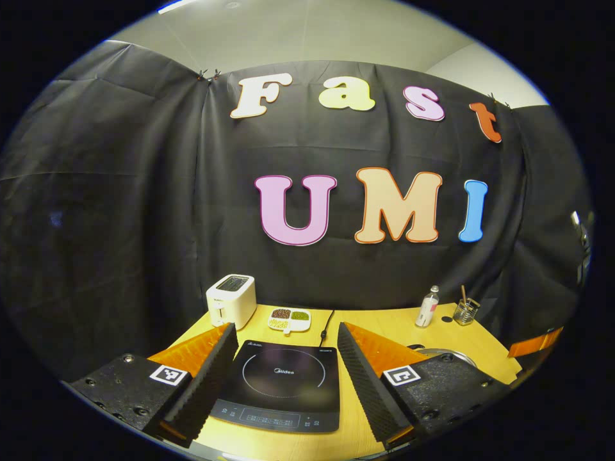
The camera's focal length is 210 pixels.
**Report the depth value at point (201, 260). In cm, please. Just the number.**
78.9

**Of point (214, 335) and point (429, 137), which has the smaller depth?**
point (214, 335)

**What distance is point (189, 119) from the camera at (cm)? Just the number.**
67.6

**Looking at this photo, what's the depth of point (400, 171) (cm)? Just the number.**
66.2

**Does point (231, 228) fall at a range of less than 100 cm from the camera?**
yes

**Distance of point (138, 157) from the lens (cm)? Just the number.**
48.0

